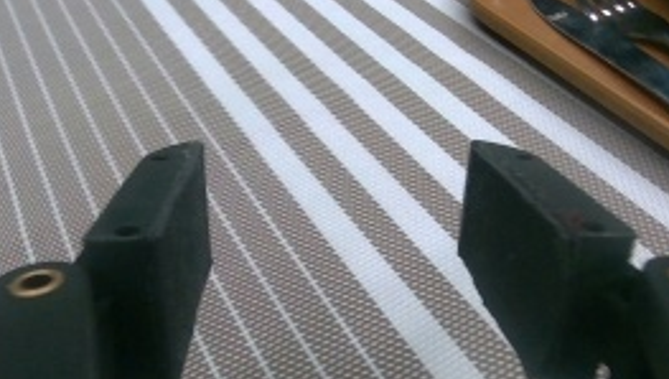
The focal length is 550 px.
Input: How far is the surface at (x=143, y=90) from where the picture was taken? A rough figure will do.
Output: Roughly 31 centimeters
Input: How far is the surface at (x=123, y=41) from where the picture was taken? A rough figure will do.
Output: Roughly 34 centimeters
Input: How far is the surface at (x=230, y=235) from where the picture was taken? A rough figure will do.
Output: Roughly 23 centimeters
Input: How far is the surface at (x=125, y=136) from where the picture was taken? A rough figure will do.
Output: Roughly 28 centimeters
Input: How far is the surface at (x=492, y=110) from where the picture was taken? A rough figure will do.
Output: Roughly 26 centimeters
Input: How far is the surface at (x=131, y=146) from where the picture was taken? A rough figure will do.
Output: Roughly 28 centimeters
